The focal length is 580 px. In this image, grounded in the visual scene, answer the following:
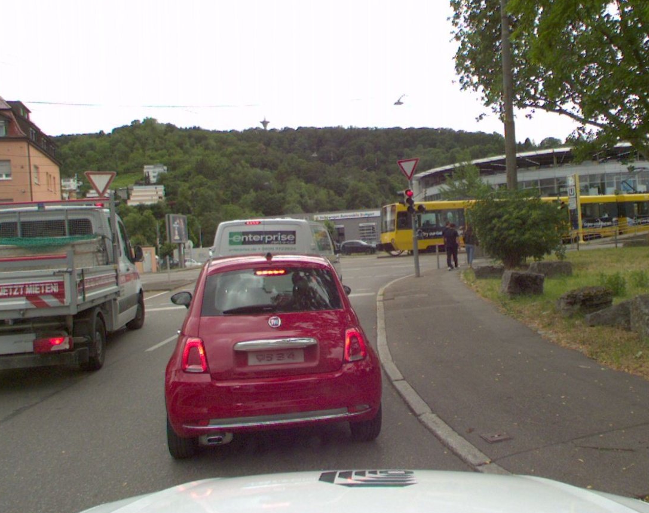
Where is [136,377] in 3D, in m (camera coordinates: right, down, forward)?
(-2.25, 1.45, 7.22)

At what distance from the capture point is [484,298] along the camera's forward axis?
1184 cm

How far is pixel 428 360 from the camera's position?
7043mm

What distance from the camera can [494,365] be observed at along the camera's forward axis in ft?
20.9

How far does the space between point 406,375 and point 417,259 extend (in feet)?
80.9

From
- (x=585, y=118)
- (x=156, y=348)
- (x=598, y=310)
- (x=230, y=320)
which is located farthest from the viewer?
(x=585, y=118)

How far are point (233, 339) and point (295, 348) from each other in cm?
45

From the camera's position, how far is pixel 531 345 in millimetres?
7307

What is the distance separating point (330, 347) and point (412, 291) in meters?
10.1

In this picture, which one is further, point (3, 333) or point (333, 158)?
point (333, 158)

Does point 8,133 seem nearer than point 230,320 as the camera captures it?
No

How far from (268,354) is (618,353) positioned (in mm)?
4365

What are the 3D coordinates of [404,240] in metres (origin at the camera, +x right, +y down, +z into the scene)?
(5.20, -1.02, 36.49)

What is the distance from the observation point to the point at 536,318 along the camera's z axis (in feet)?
29.8

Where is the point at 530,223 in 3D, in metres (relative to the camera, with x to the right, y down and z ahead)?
(6.31, -0.98, 17.26)

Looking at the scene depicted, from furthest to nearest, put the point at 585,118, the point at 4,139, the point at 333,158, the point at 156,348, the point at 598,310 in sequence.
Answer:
the point at 4,139 > the point at 333,158 > the point at 585,118 > the point at 156,348 > the point at 598,310

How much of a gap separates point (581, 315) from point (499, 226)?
9.49 metres

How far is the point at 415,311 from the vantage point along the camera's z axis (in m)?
10.9

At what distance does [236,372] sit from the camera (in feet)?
13.5

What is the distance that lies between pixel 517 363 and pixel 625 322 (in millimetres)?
2198

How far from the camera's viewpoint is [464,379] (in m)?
5.97

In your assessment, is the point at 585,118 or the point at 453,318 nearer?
the point at 453,318

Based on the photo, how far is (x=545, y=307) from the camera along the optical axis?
9470 mm
